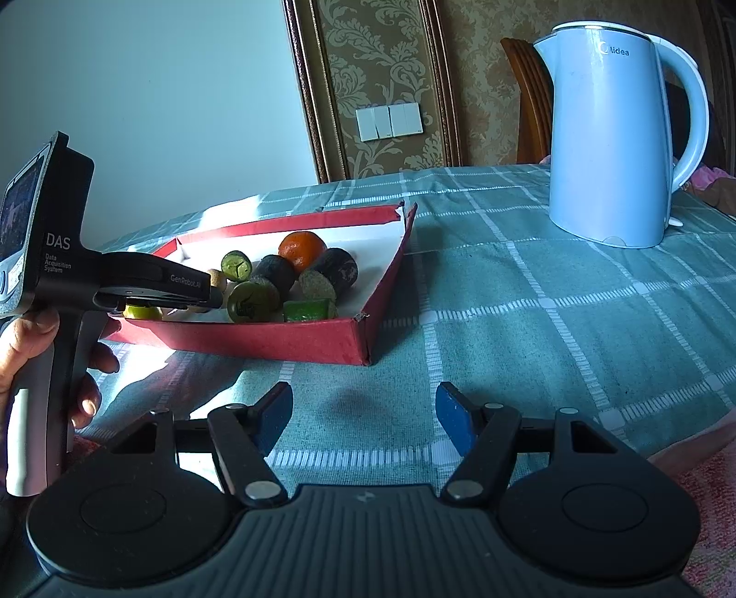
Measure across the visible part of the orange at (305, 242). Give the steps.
Actual size ≈ 3.2 cm
Endpoints: (288, 260), (315, 233)
Size in pixels = √((315 − 288)² + (260 − 233)²) = 38 px
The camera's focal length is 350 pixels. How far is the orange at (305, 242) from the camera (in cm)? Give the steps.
Distance from the camera = focal length × actual size / size in pixels = 350 × 3.2 / 38 = 29.5 cm
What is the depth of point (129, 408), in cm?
19.5
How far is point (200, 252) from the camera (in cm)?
41.2
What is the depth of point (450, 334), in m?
0.213
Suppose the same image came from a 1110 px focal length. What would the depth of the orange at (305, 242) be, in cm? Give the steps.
Distance from the camera = focal length × actual size / size in pixels = 1110 × 3.2 / 38 = 93.5 cm
